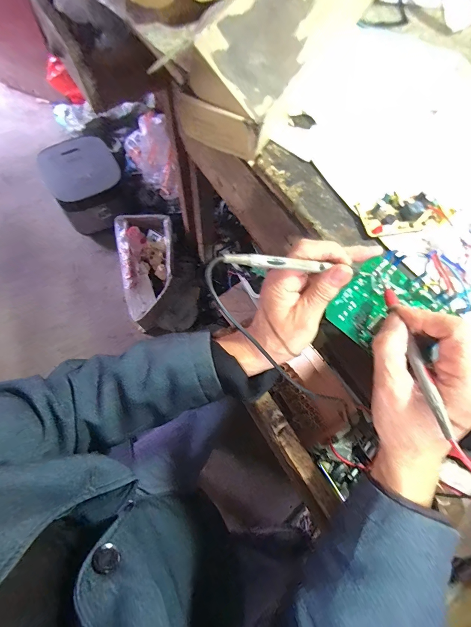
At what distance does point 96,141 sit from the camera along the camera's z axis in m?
1.212

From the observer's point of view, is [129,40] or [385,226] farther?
[129,40]

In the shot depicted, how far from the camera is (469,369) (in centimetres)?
21.9

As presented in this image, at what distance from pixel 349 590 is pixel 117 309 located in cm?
110.0

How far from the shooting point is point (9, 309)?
3.799 feet

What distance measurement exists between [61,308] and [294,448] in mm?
1086

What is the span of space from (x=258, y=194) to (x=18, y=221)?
1.276m

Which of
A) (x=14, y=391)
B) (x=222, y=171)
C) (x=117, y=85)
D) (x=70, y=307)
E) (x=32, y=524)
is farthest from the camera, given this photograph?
(x=70, y=307)

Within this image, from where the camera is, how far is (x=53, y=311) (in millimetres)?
1165

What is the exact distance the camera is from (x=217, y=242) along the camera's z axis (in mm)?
1033

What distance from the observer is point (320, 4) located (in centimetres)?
39.1

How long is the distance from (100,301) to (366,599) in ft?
3.890

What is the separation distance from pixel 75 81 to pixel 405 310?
69.63 inches

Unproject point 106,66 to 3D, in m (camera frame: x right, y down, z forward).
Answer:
(-0.243, -0.468, 0.606)

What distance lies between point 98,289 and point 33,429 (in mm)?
1015

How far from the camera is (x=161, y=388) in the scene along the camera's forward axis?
33.6 cm

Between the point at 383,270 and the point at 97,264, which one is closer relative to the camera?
the point at 383,270

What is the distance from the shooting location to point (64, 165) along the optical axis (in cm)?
122.6

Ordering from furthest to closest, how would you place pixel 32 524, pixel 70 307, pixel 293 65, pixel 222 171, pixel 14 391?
pixel 70 307
pixel 222 171
pixel 293 65
pixel 14 391
pixel 32 524

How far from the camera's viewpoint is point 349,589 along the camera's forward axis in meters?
0.253

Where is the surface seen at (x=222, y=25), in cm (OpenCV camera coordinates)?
(-1.3, -29.2, 32.5)

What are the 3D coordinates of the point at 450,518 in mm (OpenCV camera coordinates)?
(256, 245, 382)

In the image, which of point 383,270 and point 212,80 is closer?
point 383,270
